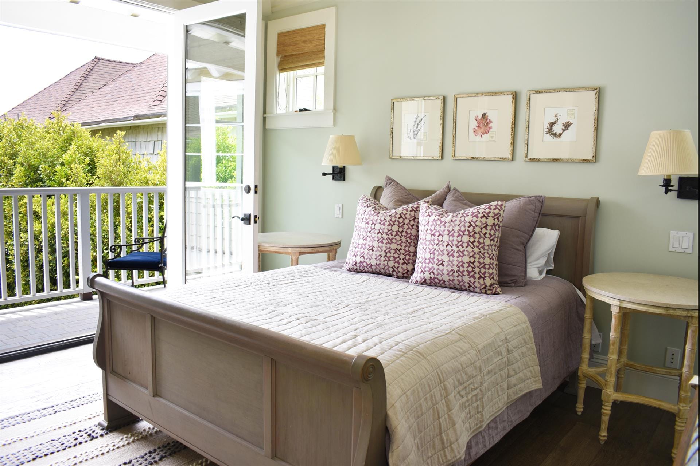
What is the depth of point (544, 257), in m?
2.732
